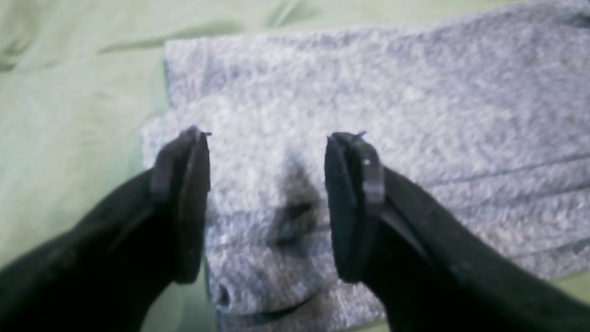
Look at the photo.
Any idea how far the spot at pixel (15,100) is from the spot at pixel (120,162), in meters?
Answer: approximately 0.059 m
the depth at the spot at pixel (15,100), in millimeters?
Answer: approximately 161 mm
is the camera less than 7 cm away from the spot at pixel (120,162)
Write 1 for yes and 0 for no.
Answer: 0
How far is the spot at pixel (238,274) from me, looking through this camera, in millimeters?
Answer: approximately 143 mm
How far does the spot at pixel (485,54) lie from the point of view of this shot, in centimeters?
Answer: approximately 21.1 cm
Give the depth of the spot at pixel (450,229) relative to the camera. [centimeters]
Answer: approximately 7.1 cm
